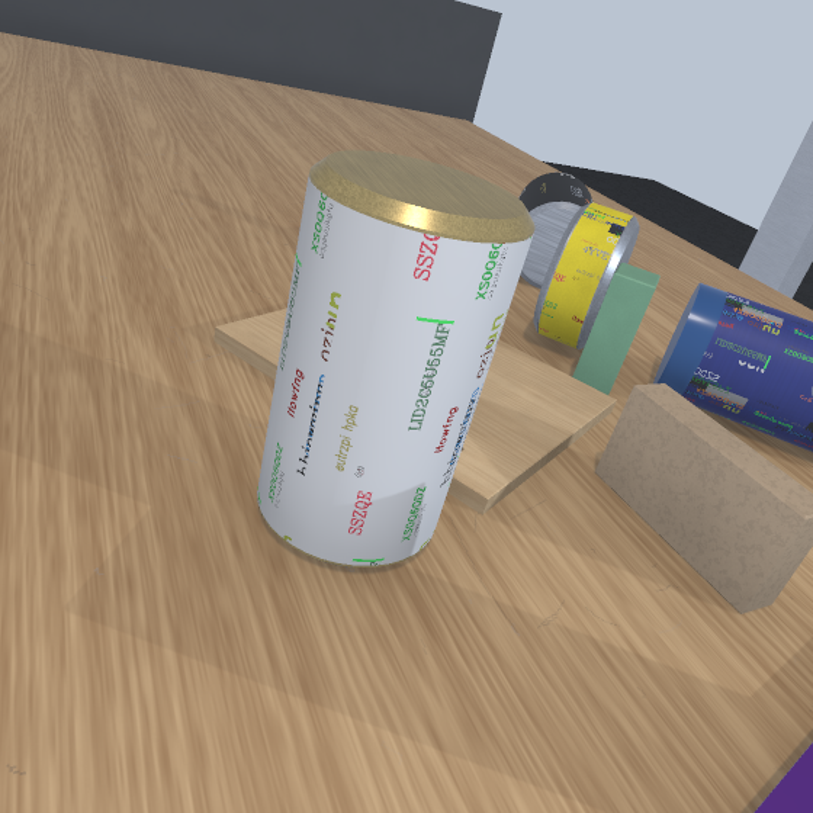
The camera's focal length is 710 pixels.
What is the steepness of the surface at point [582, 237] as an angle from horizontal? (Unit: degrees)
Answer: 46
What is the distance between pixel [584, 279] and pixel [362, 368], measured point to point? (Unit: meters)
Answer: 0.24
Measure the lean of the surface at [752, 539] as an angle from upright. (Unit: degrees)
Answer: 0
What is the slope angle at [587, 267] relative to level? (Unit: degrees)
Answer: 67
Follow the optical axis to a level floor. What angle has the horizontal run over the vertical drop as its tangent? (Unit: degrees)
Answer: 60
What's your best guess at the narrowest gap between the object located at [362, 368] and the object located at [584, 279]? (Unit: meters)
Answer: 0.17
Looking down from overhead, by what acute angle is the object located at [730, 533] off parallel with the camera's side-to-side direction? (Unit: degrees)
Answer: 63
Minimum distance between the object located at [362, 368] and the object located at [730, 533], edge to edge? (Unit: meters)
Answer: 0.09
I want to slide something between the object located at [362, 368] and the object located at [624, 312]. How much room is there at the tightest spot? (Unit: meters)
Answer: 0.15
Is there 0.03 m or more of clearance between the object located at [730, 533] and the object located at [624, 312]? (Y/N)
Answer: Y.
